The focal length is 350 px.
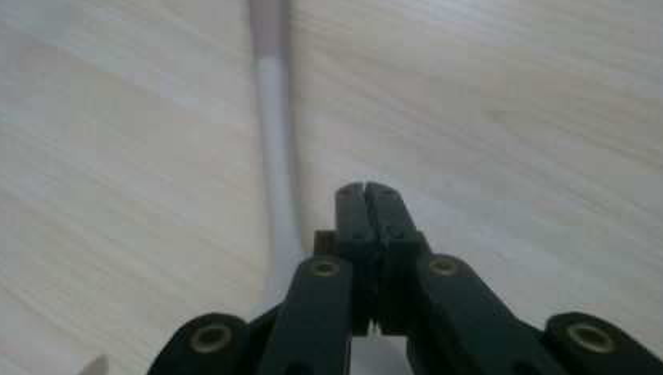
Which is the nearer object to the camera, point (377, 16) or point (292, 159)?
point (292, 159)

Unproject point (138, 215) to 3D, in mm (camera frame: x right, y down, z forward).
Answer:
(-96, 14, 173)

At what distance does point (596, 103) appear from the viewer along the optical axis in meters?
0.17

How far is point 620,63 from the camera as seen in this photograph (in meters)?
0.17

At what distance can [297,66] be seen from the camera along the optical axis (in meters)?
0.19

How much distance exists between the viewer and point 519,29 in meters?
0.18

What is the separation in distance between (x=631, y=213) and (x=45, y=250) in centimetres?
27.5

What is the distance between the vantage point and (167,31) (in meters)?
0.20

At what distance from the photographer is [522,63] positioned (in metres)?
0.18

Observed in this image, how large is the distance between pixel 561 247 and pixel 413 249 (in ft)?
0.36

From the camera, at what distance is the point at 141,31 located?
20.7cm

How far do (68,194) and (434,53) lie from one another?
20.6cm

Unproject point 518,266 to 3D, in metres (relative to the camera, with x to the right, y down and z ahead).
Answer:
(0.080, 0.034, 0.149)

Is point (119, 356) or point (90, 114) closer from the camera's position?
point (119, 356)

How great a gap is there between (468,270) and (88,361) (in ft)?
0.56

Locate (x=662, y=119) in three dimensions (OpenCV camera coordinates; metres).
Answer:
(0.154, -0.032, 0.161)

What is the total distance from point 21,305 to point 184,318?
0.08 metres

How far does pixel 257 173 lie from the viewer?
0.568 feet

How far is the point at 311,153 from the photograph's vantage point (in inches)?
6.83

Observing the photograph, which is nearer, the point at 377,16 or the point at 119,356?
the point at 119,356

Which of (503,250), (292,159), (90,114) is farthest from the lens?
(90,114)

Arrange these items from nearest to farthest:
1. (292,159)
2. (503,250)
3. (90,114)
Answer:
(503,250)
(292,159)
(90,114)

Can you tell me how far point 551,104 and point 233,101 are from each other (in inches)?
6.35
